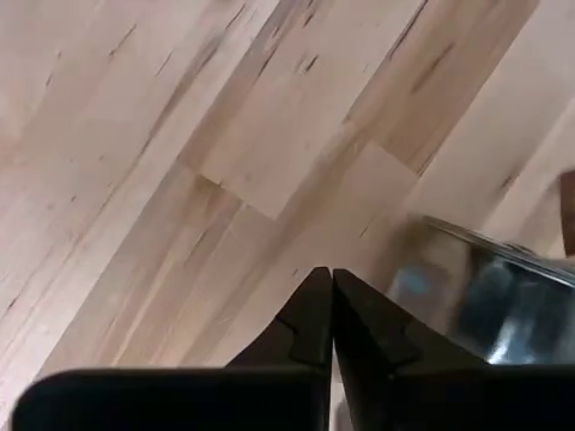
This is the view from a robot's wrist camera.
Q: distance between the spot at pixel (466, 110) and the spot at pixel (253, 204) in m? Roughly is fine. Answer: 0.10 metres.
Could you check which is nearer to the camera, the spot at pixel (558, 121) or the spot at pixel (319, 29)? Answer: The spot at pixel (319, 29).
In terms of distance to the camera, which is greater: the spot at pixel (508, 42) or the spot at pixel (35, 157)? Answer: The spot at pixel (508, 42).
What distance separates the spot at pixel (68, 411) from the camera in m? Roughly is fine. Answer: 0.04 metres.
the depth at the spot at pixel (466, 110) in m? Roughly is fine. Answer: 0.17 metres.
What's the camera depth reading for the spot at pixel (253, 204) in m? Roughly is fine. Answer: 0.16 metres.
